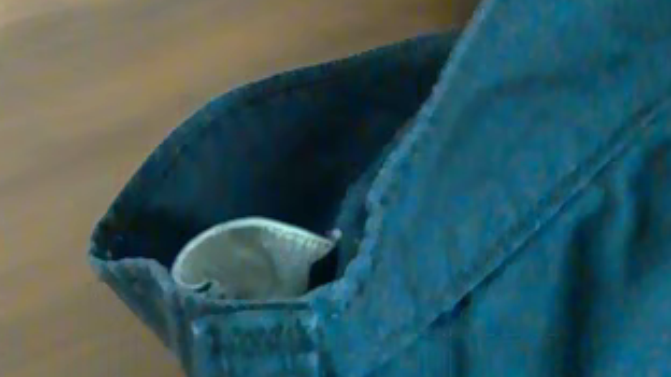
- camera-nearest of pixel (564, 367) and pixel (317, 61): Pixel (564, 367).
- camera-to-pixel (652, 199) distance: 239 mm.
- pixel (54, 95) range from camera: 245 mm.
- pixel (575, 360) camera distance: 221 mm.
- farther item, pixel (246, 52) vs pixel (536, 89): Pixel (246, 52).
- pixel (246, 52)–pixel (575, 360) distance: 158 mm.
- pixel (652, 199) to pixel (54, 95) straight line: 209 mm.
